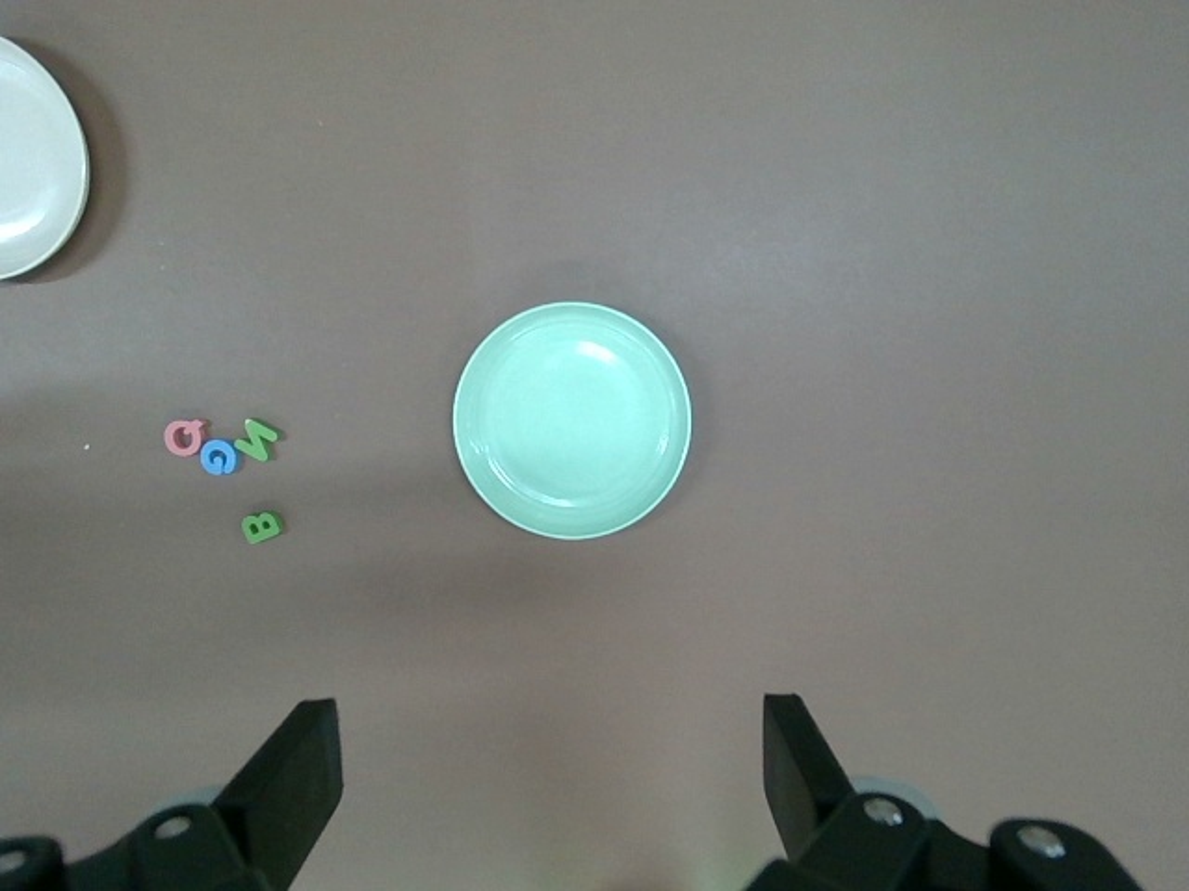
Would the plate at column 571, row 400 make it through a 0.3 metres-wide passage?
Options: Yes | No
Yes
